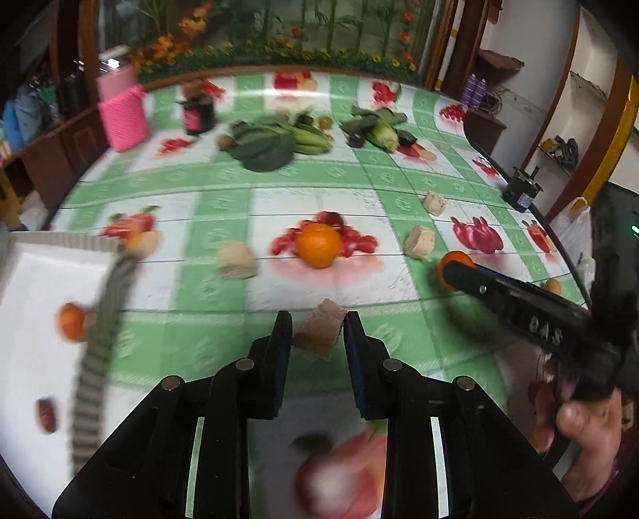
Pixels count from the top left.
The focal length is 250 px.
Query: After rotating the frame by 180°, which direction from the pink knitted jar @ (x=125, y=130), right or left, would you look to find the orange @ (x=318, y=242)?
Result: left
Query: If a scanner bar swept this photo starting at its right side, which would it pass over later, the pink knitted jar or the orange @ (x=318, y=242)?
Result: the pink knitted jar
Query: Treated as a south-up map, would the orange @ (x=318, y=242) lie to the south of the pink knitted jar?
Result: no
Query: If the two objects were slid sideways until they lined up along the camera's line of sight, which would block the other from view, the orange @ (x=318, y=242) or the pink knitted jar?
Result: the orange
